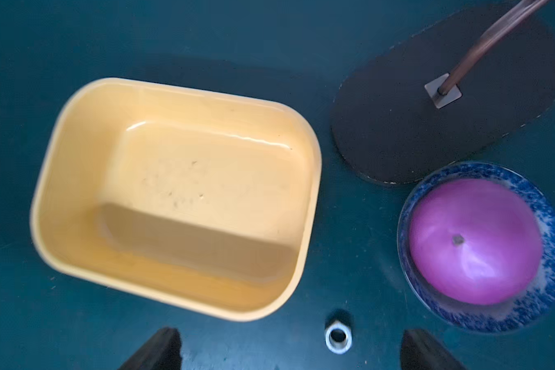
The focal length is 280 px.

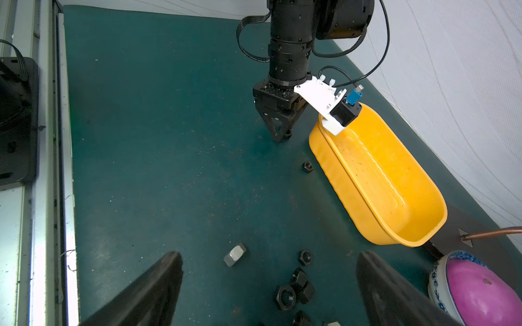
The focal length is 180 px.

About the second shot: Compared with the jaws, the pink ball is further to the right in the image.
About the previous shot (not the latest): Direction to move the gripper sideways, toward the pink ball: right.
